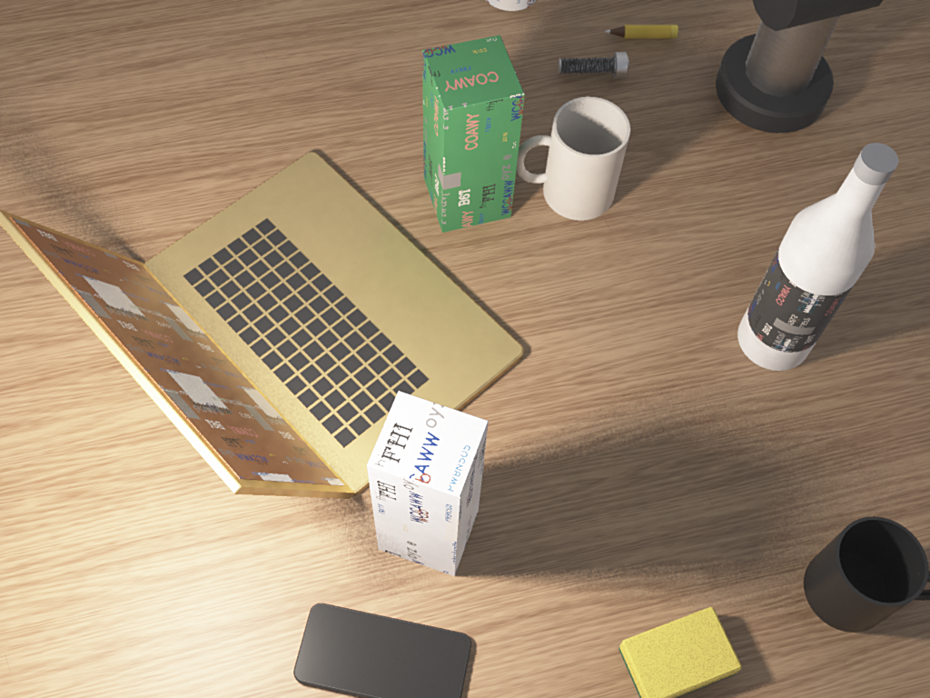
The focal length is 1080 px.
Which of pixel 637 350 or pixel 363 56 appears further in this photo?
pixel 363 56

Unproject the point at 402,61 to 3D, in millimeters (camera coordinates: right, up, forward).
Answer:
(-75, 346, 1295)

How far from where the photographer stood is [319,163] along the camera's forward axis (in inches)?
47.41

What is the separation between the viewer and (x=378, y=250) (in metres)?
1.151

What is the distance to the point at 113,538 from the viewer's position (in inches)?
39.59

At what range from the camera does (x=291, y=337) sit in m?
1.097

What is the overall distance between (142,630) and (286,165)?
0.530 meters

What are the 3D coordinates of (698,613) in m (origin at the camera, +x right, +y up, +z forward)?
(0.209, -0.236, 0.963)

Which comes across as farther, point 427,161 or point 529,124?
point 529,124

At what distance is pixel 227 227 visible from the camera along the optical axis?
1160 millimetres

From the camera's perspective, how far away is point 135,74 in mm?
1273

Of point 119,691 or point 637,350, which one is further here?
point 637,350

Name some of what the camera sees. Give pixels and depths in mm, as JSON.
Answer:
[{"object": "box", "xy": [470, 131], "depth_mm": 1039}, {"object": "phone", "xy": [380, 655], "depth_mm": 954}]

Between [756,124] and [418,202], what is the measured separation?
1.331ft

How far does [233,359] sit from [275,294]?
0.278ft

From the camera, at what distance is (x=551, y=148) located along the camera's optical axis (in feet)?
3.715

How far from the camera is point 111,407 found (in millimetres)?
1069

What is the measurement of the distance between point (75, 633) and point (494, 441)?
424 millimetres
